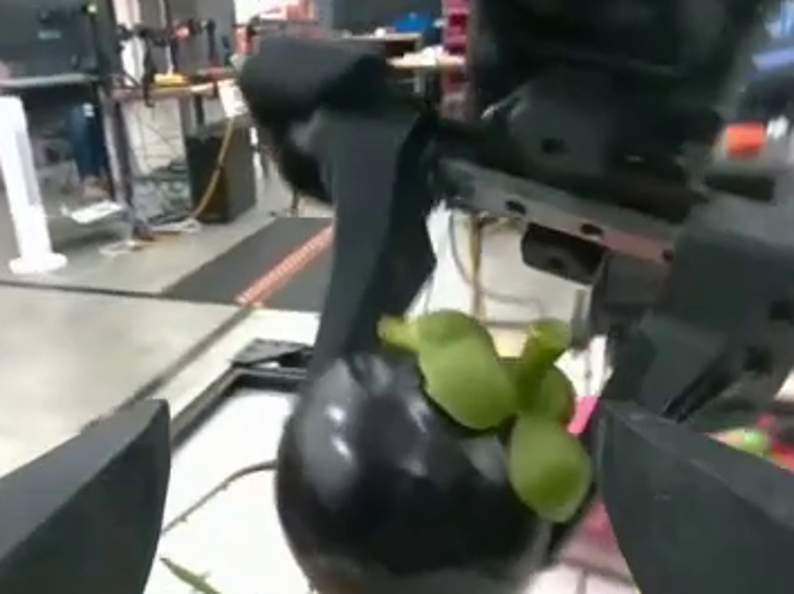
Q: How far ahead along the tool axis is the green leaf at (550, 467) from the TCP (mm)?
A: 20 mm.
Q: How far ahead along the tool axis is the small dark round fruit at (416, 536) from the TCP (mm)?
A: 13 mm.
Q: left or right of the jaws: the green leaf at (550, 467)
A: Right.
Q: How much do the fingers need to go left or right to get in line with the small dark round fruit at (416, 536) (mm)?
A: Right by 7 mm.
Q: Up-down offset from the TCP line to the green leaf at (550, 467), per the wrist camera (mm)?
A: Down by 19 mm.
